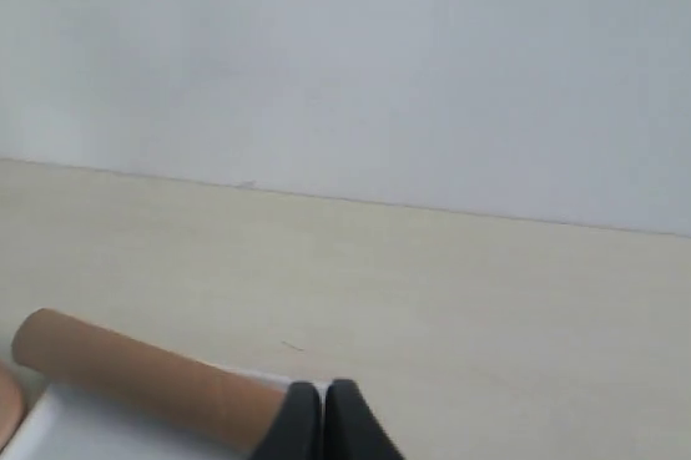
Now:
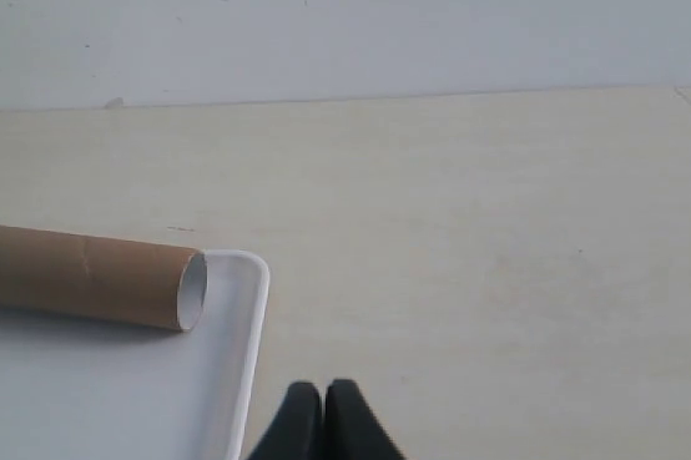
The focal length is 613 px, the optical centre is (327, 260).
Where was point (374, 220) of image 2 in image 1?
[457, 368]
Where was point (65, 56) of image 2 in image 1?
[211, 144]
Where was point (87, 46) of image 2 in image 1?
[231, 140]
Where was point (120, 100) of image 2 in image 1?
[251, 182]
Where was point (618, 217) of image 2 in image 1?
[678, 410]
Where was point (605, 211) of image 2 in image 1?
[668, 401]
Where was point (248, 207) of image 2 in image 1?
[350, 332]
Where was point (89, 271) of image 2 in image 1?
[224, 411]
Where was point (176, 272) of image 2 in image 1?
hidden
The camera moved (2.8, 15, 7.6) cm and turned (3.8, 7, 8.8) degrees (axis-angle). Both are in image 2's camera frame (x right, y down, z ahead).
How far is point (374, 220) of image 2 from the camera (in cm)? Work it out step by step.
In image 1: (457, 368)
Lens distortion: small
Without the rotation = (457, 368) rotated by (-3.8, -7, -8.8) degrees = (400, 392)
Shift in y = 392 - 220 = 172 px
Pixels from centre = 392 - 260 = 132 px
Depth = (focal length * move down - pixels from centre * move ahead) / shift = (613 * 15 - 132 * 7.6) / 172 = (9195 - 1003.2) / 172 = 8191.8 / 172 = 47.6 cm
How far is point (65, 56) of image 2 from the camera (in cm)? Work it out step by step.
In image 1: (211, 144)
Lens distortion: small
Without the rotation = (211, 144) rotated by (-3.8, -7, -8.8) degrees = (119, 208)
Shift in y = 208 - 56 = 152 px
Pixels from centre = 208 - 260 = -52 px
Depth = (focal length * move down - pixels from centre * move ahead) / shift = (613 * 15 - (-52) * 7.6) / 152 = (9195 - (-395.2)) / 152 = 9590.2 / 152 = 63.1 cm
